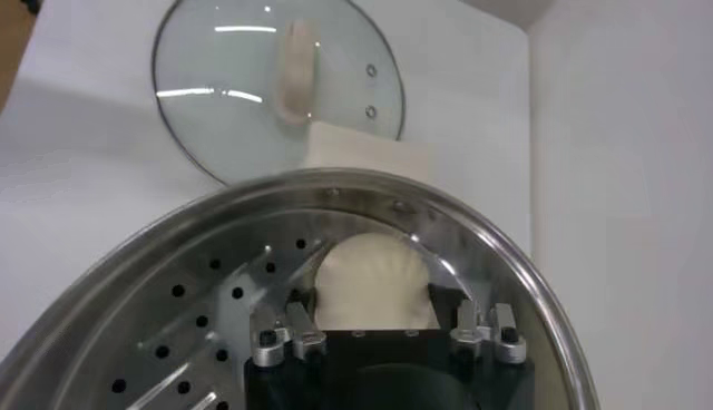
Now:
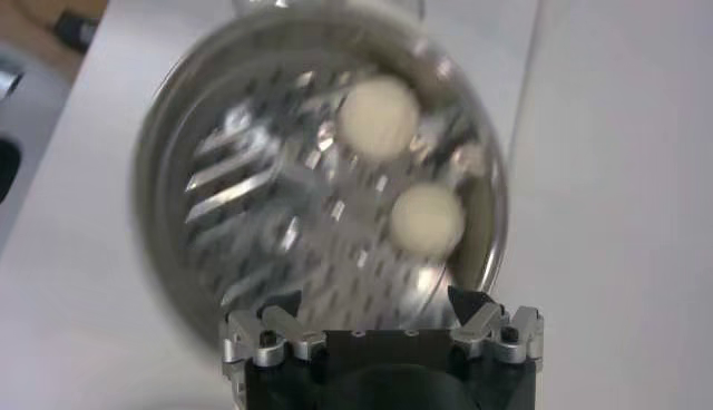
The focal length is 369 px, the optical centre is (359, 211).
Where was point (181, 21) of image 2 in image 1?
[94, 161]
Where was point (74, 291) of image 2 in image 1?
out of view
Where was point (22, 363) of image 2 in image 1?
out of view
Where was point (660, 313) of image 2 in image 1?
out of view
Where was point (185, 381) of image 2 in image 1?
out of view
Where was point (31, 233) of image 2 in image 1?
out of view
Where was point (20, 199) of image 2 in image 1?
out of view
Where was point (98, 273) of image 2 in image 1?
out of view
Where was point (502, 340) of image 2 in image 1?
on the gripper
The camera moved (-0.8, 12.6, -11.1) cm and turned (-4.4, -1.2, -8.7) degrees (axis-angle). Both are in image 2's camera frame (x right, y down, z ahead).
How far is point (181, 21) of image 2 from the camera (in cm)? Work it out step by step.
Same point in image 1: (94, 161)
Lens distortion: small
Corrected for the turn = (94, 161) rotated by (4.4, 1.2, 8.7) degrees = (114, 94)
Parallax in y = 94 - 21 = 73 px
Pixels from centre = 94 - 211 = -117 px
Depth = (focal length · move down - pixels from centre · move ahead) / parallax = (369 · 12.6 - (-117) · (-11.1)) / 73 = (4649.4 - 1298.7) / 73 = 3350.7 / 73 = 45.9 cm
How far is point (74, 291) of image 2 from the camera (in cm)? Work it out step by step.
Same point in image 1: out of view, so can't triangulate
Depth ≈ 39.4 cm
